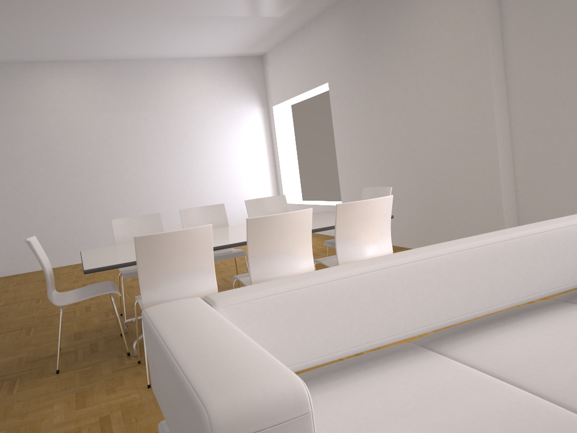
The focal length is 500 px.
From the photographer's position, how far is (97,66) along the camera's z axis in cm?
880

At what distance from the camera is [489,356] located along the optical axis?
163 cm

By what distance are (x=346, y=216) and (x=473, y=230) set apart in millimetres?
2451

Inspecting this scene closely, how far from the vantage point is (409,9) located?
5.80 m

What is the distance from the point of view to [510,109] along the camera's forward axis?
4924mm

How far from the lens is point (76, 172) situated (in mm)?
8702

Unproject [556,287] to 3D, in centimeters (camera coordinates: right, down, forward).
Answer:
(104, 32, 194)

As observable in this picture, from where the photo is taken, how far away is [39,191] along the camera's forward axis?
8474 mm

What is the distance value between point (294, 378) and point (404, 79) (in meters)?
5.68

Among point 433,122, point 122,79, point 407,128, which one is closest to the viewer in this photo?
point 433,122

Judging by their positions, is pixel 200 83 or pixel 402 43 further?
pixel 200 83

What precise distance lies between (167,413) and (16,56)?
8.37 meters

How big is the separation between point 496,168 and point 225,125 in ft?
19.5

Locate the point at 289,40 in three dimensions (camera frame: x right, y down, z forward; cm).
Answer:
(1, -291, 880)

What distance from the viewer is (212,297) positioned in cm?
152

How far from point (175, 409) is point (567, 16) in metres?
4.60

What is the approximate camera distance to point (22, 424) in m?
2.73

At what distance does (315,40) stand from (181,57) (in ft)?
9.25

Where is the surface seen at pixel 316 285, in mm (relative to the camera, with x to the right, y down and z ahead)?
(88, 248, 1572)

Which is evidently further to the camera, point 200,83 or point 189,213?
point 200,83

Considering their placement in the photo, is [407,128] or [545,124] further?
[407,128]

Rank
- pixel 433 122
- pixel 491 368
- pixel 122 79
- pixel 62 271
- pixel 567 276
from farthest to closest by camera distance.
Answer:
pixel 122 79
pixel 62 271
pixel 433 122
pixel 567 276
pixel 491 368

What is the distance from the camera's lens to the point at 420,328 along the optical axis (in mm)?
1683
